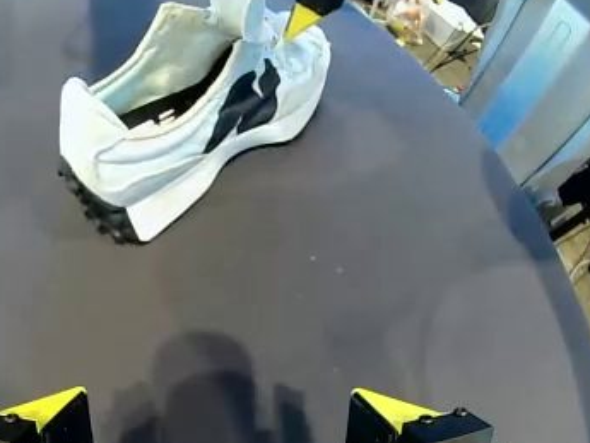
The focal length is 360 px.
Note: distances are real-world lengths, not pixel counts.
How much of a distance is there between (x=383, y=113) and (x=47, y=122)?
350 mm

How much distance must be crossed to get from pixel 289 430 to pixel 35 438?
7.37 inches

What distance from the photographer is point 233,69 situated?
0.223 meters

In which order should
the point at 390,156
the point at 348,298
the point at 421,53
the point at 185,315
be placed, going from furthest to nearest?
the point at 421,53 > the point at 390,156 > the point at 348,298 > the point at 185,315

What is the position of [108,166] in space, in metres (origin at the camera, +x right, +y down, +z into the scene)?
(-0.107, -0.034, 0.190)

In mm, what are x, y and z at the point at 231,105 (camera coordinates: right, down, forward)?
(-42, -82, 242)

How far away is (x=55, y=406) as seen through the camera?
2.87 inches

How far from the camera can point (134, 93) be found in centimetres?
23.7

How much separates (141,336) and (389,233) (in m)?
0.212

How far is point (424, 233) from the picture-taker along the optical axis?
31.0 cm

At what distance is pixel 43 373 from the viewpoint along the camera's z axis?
18.7 centimetres

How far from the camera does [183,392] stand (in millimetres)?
208

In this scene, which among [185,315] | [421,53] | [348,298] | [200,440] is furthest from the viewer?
[421,53]

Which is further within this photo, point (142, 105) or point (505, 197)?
point (505, 197)

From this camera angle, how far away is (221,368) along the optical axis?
221 mm

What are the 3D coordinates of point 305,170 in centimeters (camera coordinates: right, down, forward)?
(1.0, -4.5, 31.4)

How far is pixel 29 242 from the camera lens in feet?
0.753

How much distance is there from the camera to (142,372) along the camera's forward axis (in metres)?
0.208

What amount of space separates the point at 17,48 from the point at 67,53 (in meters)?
0.097

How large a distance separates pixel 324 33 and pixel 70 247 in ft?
1.309

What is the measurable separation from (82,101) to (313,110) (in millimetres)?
217

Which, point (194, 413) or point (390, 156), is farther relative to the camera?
point (390, 156)

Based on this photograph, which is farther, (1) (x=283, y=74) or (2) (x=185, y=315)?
(1) (x=283, y=74)
